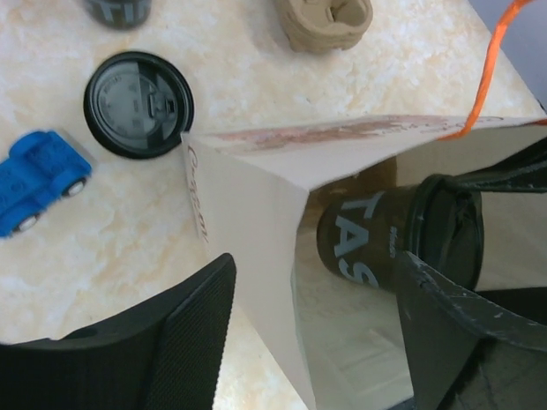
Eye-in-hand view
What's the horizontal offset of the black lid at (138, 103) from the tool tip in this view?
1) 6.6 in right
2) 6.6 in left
2
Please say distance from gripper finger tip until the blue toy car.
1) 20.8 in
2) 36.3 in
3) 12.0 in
3
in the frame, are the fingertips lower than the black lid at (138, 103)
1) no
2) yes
2
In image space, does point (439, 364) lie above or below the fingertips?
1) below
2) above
1
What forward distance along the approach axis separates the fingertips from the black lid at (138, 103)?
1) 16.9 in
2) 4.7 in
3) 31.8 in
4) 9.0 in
4
